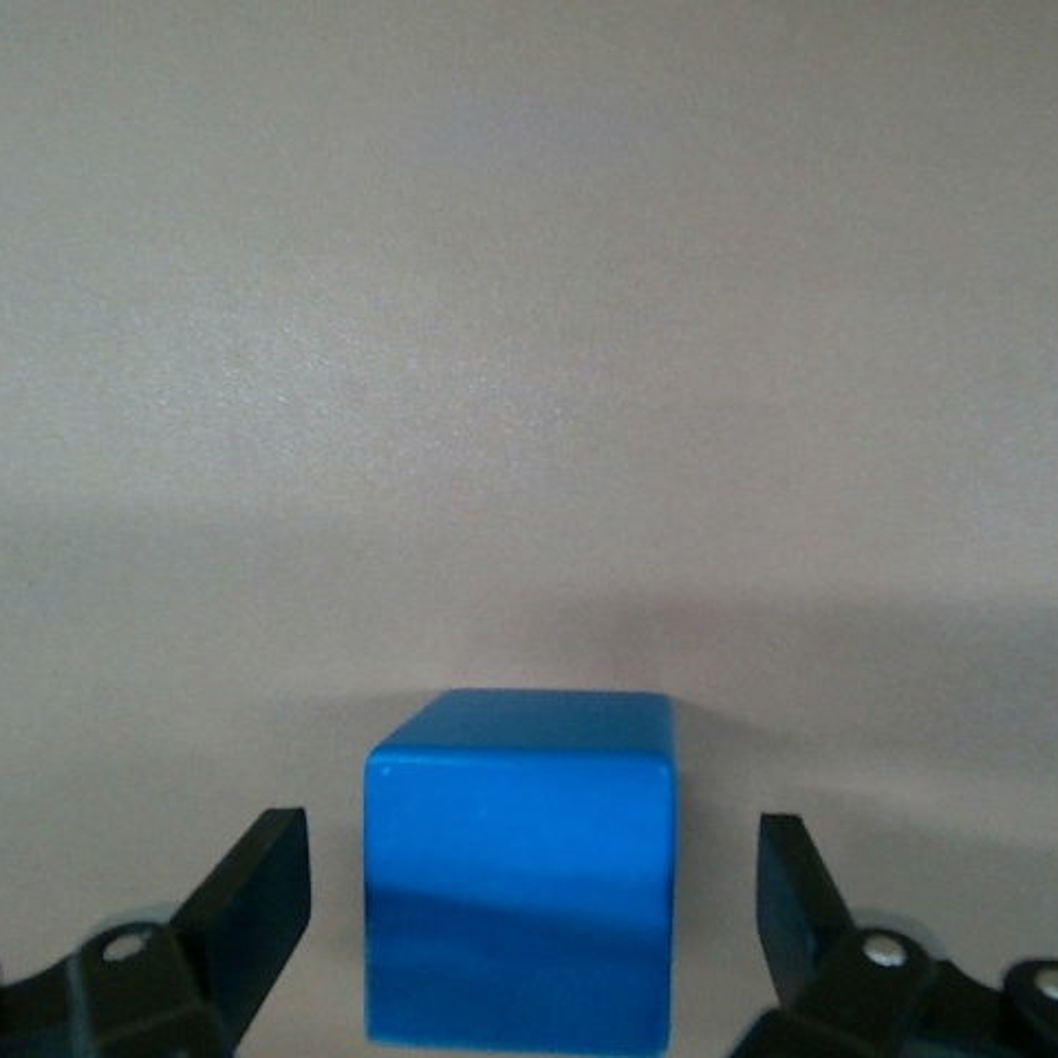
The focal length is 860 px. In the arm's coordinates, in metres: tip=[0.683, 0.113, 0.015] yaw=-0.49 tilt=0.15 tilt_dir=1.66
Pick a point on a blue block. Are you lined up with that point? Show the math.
Blue block: at (521, 862)
Going straight down, the gripper lands at: (542, 842)
Gap right in the image ≈ 0.000 m
Gap up in the image ≈ 0.006 m (measured parallel to the ground, though from here the point appears below the landing spot)
Image right, in the arm's axes = (cos(yaw), sin(yaw)) = (cos(-0.49), sin(-0.49)) = (0.882, -0.471)
Image up, in the arm's axes = (-sin(yaw), cos(yaw)) = (0.471, 0.882)
Move = gap right × image right + gap up × image up = 0.000 × (0.882, -0.471) + 0.006 × (0.471, 0.882) = (0.003, 0.005) m
Goal = tip + move = (0.683, 0.113) + (0.003, 0.005) = (0.686, 0.118) m
Distance to move = √(0.003² + 0.005²) = 0.006 m
Lined up (within 0.02 m)? 0.006 < 0.02, so yes
